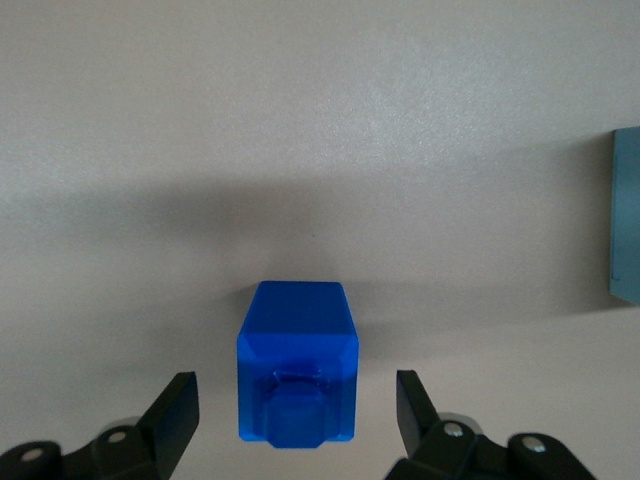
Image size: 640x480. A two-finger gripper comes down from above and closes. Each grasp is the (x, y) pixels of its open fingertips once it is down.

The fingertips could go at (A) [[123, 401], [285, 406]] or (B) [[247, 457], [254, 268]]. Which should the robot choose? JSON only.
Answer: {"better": "B", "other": "finger_hits_object"}

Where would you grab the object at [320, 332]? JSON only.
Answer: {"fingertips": [[216, 368], [380, 369]]}

